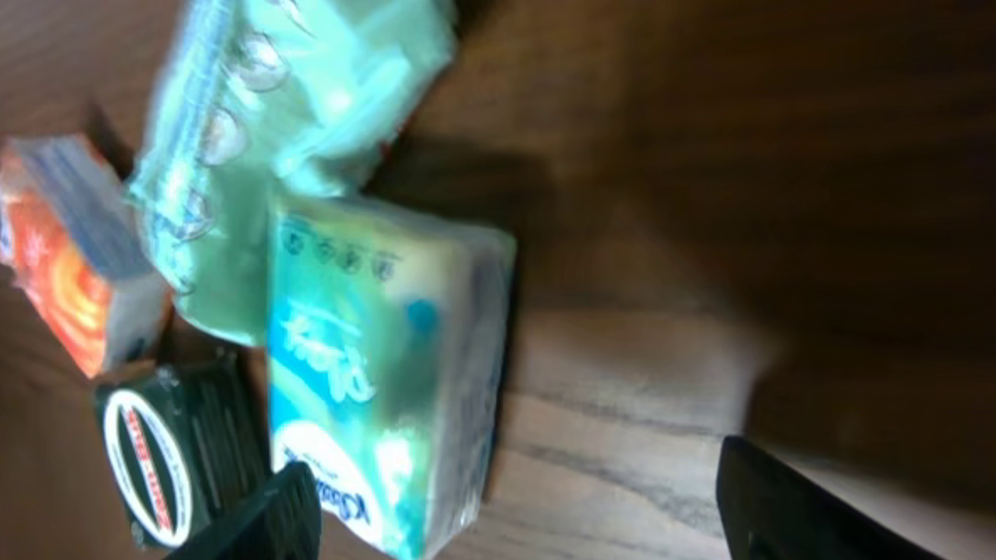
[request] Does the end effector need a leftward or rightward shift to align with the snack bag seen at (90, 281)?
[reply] left
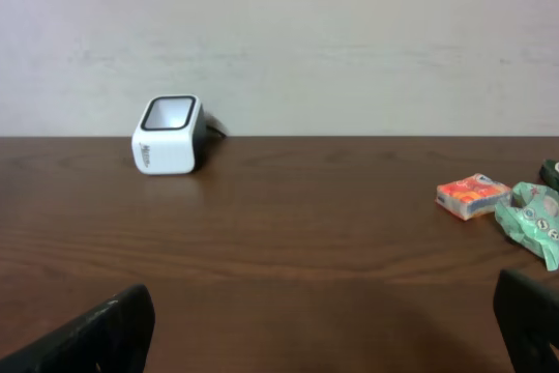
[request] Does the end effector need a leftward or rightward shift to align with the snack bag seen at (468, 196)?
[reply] right
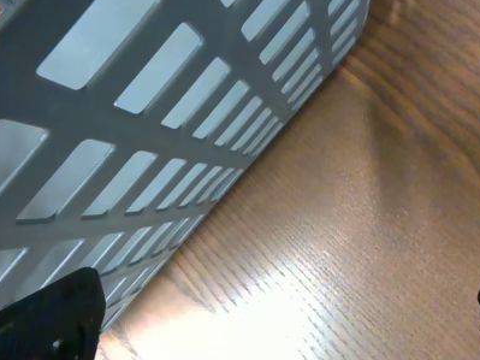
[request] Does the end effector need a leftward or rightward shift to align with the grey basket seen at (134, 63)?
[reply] left
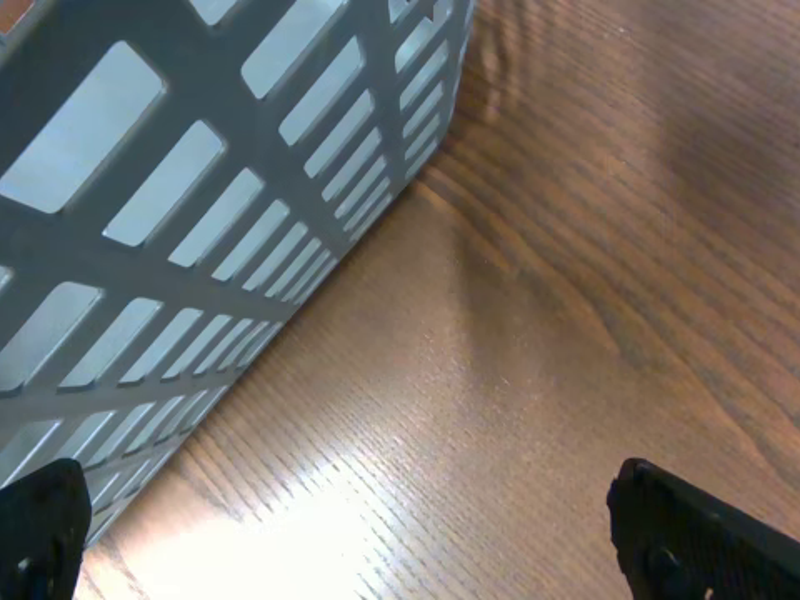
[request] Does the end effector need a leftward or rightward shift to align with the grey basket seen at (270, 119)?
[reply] left
